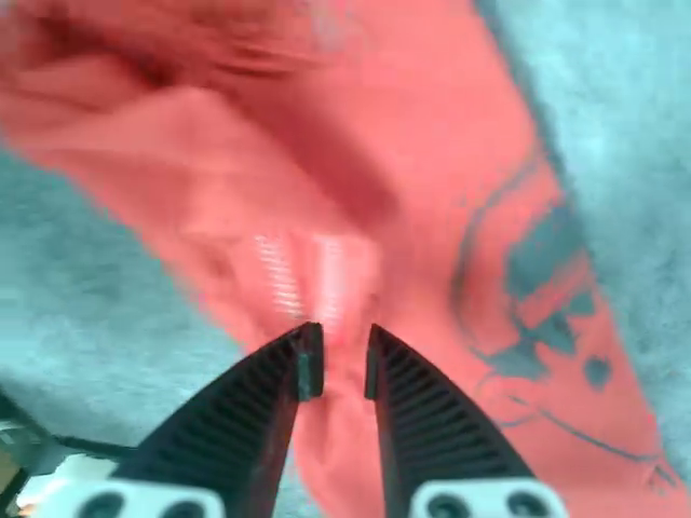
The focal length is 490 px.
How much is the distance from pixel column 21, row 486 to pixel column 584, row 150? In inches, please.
12.3
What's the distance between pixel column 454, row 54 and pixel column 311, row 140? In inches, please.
1.7
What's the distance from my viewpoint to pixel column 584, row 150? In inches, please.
5.4
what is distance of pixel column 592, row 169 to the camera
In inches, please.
5.5
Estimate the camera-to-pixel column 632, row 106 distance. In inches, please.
5.1
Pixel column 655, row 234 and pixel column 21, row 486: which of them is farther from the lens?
pixel column 21, row 486
